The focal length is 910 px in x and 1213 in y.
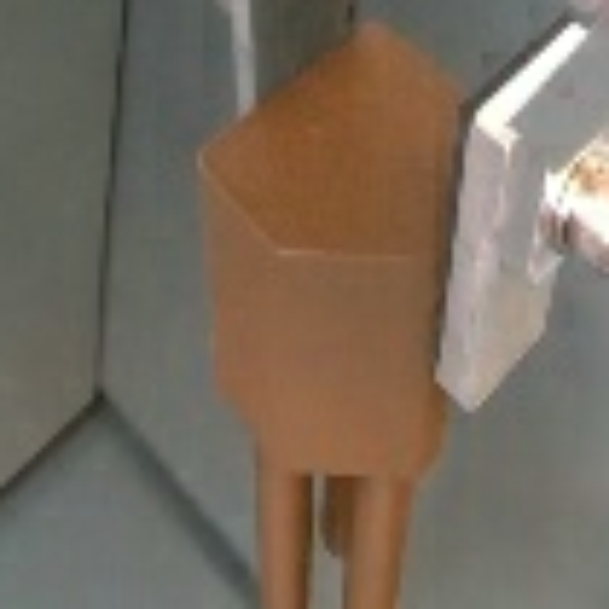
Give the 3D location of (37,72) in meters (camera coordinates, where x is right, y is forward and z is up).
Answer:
(-0.093, 0.328, 0.060)

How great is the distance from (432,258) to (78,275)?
0.746 feet

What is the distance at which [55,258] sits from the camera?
332 millimetres

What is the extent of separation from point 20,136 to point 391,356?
8.70 inches

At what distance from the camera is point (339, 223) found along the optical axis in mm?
138

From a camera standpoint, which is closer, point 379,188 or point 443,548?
point 379,188

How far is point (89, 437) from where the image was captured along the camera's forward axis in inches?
13.53

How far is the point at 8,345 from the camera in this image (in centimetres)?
32.2

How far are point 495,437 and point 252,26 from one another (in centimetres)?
16.4

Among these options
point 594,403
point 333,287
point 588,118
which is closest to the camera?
point 588,118

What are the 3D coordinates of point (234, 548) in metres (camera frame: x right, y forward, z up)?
(-0.024, 0.316, -0.064)

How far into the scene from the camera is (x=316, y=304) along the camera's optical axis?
138mm

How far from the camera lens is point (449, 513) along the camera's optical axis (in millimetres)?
283

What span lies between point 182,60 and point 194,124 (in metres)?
0.019

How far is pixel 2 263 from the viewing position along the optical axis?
320 mm

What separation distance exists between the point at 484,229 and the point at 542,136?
0.037 ft

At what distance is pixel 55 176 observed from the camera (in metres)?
0.332

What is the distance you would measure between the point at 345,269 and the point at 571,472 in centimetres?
15.9

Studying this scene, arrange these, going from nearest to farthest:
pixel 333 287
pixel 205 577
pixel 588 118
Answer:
pixel 588 118 < pixel 333 287 < pixel 205 577

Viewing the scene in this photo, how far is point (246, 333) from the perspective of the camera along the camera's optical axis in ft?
0.487

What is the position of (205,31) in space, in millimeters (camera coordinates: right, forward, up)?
(-35, 335, 73)
